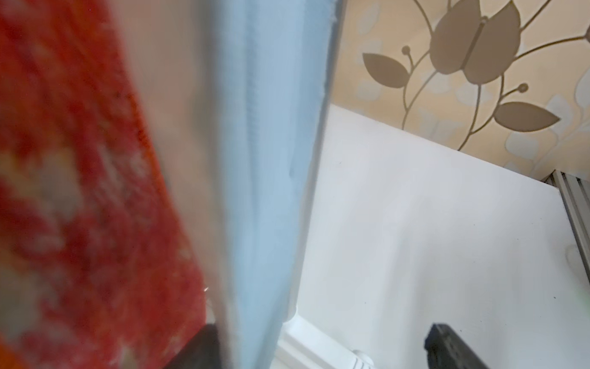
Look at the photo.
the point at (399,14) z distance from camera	53 cm
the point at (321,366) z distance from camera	26 cm
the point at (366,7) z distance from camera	55 cm
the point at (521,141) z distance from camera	54 cm
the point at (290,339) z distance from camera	26 cm
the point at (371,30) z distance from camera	57 cm
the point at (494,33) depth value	47 cm
